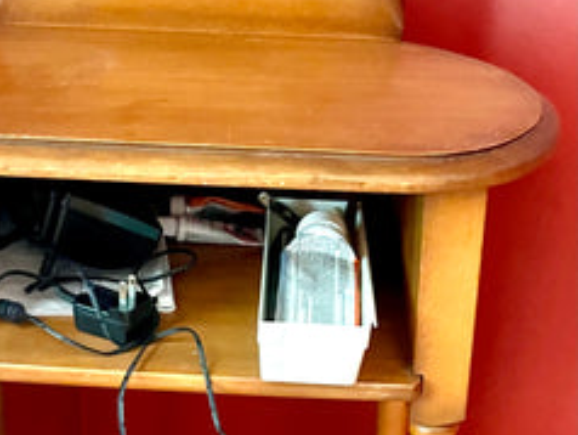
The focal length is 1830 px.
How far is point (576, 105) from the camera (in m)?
1.69
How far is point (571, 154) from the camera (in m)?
1.71
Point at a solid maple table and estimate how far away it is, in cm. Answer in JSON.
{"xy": [180, 115], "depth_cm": 138.7}
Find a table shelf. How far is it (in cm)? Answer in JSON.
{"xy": [173, 358], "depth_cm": 144.3}
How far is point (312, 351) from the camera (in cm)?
138.2
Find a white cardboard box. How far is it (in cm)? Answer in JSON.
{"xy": [309, 339], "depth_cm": 137.2}
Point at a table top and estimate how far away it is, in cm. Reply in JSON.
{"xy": [180, 108], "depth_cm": 140.1}
